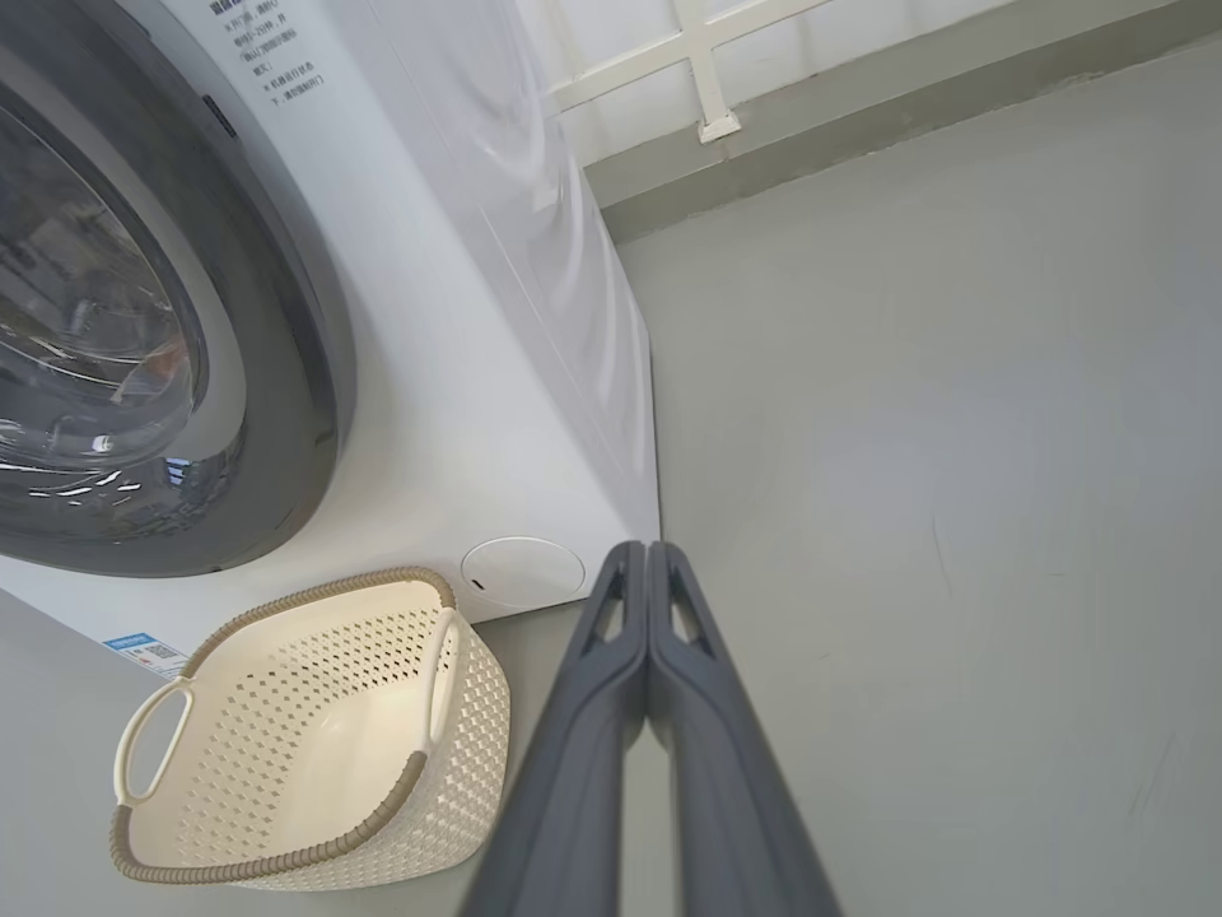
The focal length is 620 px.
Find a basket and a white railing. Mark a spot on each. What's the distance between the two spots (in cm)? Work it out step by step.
Basket: at (323, 787), depth ~ 56.2 cm
White railing: at (708, 33), depth ~ 93.4 cm
Gap in the image plane ~ 102.3 cm
Depth gap = 93.4 - 56.2 = 37.2 cm
Total distance = sqrt(gap in the image plane**2 + depth gap**2) = sqrt(102.3**2 + 37.2**2) = 108.9 cm
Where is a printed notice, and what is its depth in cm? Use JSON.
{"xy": [143, 647], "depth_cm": 62.2}
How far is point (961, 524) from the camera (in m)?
0.473
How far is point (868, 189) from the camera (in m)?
0.882
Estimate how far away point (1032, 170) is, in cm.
76.0
